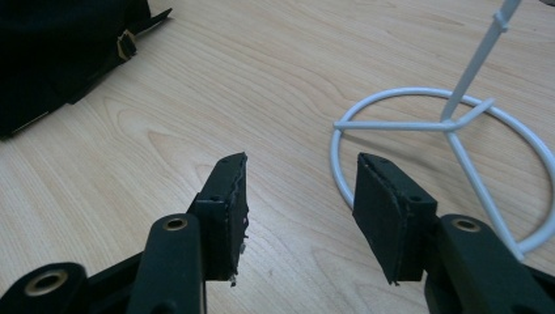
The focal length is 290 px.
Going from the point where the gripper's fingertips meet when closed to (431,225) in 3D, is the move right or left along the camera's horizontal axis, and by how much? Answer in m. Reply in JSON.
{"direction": "right", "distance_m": 0.031}

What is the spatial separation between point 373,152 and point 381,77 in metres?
0.081

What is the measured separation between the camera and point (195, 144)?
20.9 centimetres

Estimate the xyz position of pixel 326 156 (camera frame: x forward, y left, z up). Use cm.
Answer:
(19.3, -3.4, 0.0)

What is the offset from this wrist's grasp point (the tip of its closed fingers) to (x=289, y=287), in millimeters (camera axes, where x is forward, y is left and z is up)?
(33, 2, -60)

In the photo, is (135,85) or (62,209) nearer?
(62,209)

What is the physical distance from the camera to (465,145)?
18.9 centimetres

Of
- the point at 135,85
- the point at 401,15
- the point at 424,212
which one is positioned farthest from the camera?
the point at 401,15

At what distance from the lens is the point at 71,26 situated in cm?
23.2

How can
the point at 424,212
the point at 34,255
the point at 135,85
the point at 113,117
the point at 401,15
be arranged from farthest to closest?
the point at 401,15 → the point at 135,85 → the point at 113,117 → the point at 34,255 → the point at 424,212

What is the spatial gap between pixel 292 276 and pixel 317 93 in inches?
5.67

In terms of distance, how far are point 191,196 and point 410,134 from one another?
0.507 ft

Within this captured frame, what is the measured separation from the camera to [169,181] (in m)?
0.191

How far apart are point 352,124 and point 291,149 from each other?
1.78 inches

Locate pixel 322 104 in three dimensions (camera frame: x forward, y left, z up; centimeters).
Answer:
(22.4, -3.6, 4.1)

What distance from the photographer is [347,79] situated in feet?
0.791

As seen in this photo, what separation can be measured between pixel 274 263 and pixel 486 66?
238 mm

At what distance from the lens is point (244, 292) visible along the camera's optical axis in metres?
0.145

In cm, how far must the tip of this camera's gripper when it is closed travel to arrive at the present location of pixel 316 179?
7.2

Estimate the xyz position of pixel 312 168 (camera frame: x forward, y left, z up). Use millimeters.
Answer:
(188, -23, -8)

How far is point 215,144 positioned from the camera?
208 mm

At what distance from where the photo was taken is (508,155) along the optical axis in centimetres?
18.3

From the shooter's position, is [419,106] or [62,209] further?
[419,106]

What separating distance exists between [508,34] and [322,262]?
0.277 metres

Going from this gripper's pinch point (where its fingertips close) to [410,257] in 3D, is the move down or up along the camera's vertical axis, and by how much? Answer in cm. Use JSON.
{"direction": "down", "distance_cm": 2.0}

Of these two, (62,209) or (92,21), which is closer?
(62,209)

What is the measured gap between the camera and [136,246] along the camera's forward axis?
0.541 ft
